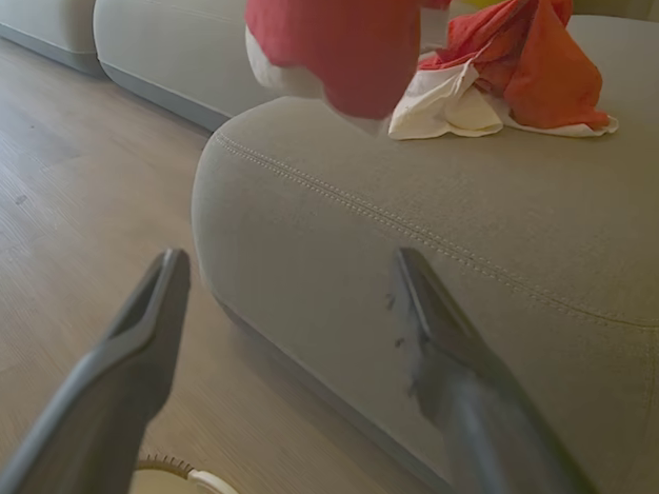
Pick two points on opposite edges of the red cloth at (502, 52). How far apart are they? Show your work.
Actual size ~ 12.5 cm
Edge pixels: (485, 8), (530, 125)
Apparent size = sqrt((530 - 485)**2 + (125 - 8)**2) = 125 px
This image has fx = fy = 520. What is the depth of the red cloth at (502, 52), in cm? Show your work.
Depth = focal length * actual size / apparent size = 520 * 12.5 / 125 = 52.0 cm
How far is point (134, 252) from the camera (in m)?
0.989
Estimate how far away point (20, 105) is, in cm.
163.8
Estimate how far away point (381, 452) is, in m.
0.635
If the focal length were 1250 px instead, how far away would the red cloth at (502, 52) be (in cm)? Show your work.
Depth = focal length * actual size / apparent size = 1250 * 12.5 / 125 = 125.0 cm
